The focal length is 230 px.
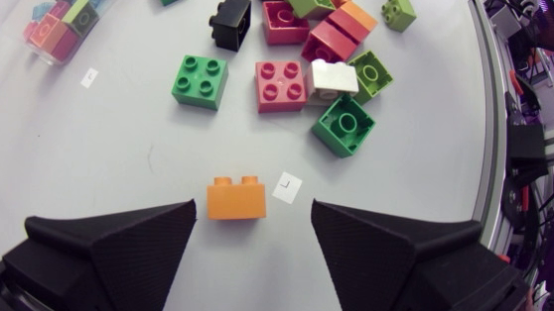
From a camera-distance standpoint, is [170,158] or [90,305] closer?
[90,305]

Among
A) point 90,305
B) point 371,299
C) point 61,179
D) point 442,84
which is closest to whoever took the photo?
point 90,305

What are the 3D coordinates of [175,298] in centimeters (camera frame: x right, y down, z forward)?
(-7.3, 11.0, 13.2)

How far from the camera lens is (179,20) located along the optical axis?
0.161m

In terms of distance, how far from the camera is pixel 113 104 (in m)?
0.144

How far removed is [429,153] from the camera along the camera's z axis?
0.176 m

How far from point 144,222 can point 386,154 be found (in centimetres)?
17.2

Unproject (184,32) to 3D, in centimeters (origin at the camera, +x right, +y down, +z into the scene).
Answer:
(-7.7, -10.6, 16.0)

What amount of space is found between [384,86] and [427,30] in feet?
0.529

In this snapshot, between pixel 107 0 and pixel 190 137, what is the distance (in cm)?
18.9

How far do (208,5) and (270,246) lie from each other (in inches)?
8.27

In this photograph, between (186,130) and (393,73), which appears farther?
(393,73)

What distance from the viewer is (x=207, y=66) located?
0.137 meters

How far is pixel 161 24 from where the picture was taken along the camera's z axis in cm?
15.8

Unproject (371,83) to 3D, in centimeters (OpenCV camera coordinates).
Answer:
(7.6, -5.6, 16.2)

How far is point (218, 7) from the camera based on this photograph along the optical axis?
138 millimetres

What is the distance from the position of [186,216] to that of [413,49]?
10.21 inches

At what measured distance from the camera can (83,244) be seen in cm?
3.6

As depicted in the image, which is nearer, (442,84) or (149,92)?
(149,92)

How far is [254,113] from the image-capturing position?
158 mm

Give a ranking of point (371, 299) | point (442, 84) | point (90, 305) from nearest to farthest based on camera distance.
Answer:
point (90, 305), point (371, 299), point (442, 84)

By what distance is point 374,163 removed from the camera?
166 mm

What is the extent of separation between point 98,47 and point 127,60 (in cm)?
4.8
